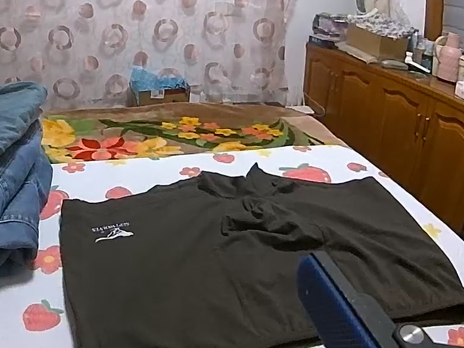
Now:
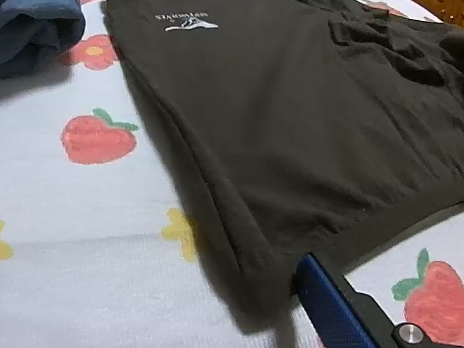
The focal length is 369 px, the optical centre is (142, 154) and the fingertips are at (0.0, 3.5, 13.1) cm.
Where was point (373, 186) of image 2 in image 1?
[195, 345]
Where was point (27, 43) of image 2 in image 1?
[6, 259]
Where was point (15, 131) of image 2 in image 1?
[2, 312]
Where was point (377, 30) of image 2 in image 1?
[256, 217]
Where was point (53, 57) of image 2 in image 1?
[21, 267]
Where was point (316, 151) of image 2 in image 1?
[162, 325]
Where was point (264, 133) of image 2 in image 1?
[130, 317]
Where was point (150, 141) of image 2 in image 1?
[67, 320]
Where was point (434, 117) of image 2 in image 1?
[287, 284]
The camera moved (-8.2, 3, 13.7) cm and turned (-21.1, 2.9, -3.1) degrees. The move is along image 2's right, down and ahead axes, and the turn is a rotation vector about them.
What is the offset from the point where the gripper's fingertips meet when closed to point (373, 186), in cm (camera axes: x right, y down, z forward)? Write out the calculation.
Match in image 1: (195, 345)
Lens distortion: too large to triangulate
Depth ≈ 14.1 cm
Right of the camera ≈ 10.3 cm
Down from the camera ≈ 1.4 cm
From the fingertips = (right, down, depth) − fingertips = (10.3, 1.4, 14.1) − (0.0, 3.5, 13.1) = (10.3, -2.1, 1.0) cm
If I closed now, would that point be between the fingertips? no
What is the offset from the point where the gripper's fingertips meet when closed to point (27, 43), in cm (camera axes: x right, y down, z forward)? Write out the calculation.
Match in image 1: (6, 259)
Lens distortion: too large to triangulate
Depth ≈ 18.1 cm
Right of the camera ≈ -6.1 cm
Down from the camera ≈ -5.8 cm
From the fingertips = (right, down, depth) − fingertips = (-6.1, -5.8, 18.1) − (0.0, 3.5, 13.1) = (-6.1, -9.3, 5.0) cm
If I closed now, would that point be between the fingertips? no
